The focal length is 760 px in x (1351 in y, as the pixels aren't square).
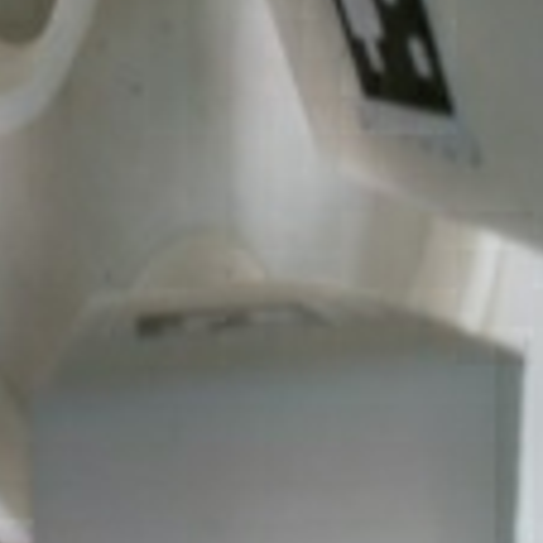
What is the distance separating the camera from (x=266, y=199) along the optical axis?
13.7cm

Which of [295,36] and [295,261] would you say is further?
[295,261]

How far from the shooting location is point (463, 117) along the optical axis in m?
0.07

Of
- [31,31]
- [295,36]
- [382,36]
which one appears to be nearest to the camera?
[382,36]

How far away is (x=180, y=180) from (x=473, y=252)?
5.0 centimetres

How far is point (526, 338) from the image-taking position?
12.5 centimetres

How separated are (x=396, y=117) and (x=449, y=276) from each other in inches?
1.89

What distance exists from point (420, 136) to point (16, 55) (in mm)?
75

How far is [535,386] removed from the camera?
4.99 inches

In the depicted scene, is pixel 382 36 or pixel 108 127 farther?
pixel 108 127

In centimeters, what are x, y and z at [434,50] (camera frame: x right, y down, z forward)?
(1.5, -1.2, 7.2)

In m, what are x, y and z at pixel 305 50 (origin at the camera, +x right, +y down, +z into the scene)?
(0.005, -0.017, 0.105)

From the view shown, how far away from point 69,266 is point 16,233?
1.0 centimetres

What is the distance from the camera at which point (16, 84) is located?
118 mm

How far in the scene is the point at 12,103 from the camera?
0.12 m

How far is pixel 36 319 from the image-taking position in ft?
0.45

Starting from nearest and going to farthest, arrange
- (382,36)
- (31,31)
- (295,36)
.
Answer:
(382,36) → (295,36) → (31,31)

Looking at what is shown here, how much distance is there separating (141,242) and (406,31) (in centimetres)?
7.2

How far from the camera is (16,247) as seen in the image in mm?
134

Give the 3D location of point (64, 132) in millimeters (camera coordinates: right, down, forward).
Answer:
(-37, -14, 132)

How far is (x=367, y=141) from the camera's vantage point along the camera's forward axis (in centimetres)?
9.5
